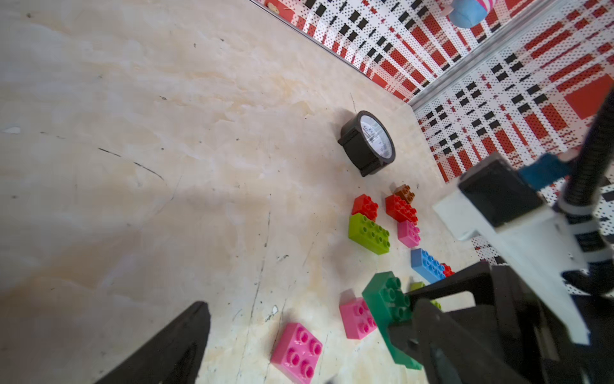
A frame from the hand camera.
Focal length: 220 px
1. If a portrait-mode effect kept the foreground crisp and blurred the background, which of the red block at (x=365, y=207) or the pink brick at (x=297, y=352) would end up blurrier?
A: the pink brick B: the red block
B
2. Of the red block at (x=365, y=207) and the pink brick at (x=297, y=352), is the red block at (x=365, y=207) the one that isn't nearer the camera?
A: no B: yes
B
